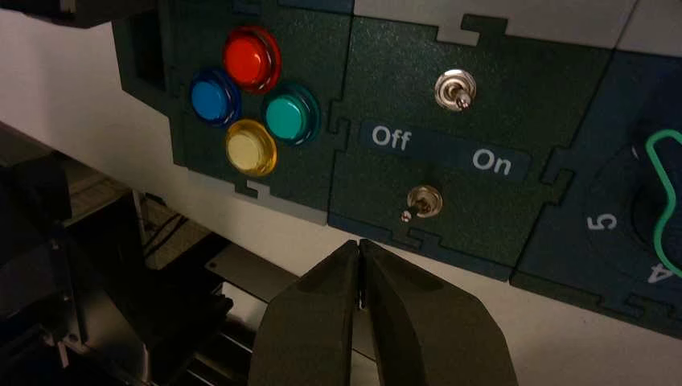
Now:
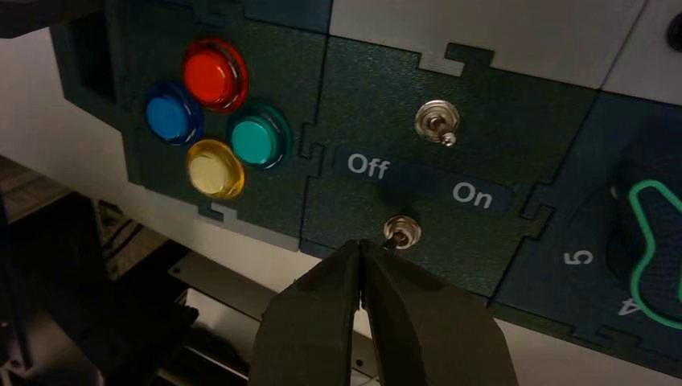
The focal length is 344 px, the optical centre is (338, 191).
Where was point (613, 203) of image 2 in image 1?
[635, 164]
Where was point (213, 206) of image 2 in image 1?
[249, 183]
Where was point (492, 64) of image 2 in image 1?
[506, 32]
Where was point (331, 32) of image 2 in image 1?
[355, 12]
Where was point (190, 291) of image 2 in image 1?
[225, 284]
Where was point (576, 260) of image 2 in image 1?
[599, 224]
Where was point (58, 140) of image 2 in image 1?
[112, 137]
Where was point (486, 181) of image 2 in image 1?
[504, 147]
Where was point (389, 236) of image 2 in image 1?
[411, 204]
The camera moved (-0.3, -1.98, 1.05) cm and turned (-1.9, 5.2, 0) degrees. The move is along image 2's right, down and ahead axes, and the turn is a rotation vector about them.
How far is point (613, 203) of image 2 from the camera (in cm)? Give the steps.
Match in image 1: (635, 164)
Lens distortion: small
With the camera's turn undone = (635, 164) rotated by (1.9, -5.2, 0) degrees = (585, 155)
Disparity in y = 155 − 203 = -48 px
Pixels from centre = 155 − 191 = -36 px
Depth = (focal length × move down − pixels from centre × move ahead) / disparity = (344 × (-1.98) − (-36) × 1.05) / (-48) = (-681.12 − (-37.8)) / (-48) = -643.32 / (-48) = 13.4 cm
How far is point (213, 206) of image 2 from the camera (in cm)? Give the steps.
Match in image 1: (249, 183)
Lens distortion: small
With the camera's turn undone = (249, 183) rotated by (1.9, -5.2, 0) degrees = (215, 171)
Disparity in y = 171 − 206 = -35 px
Pixels from centre = 171 − 191 = -20 px
Depth = (focal length × move down − pixels from centre × move ahead) / disparity = (344 × (-1.98) − (-20) × 1.05) / (-35) = (-681.12 − (-21)) / (-35) = -660.12 / (-35) = 18.9 cm
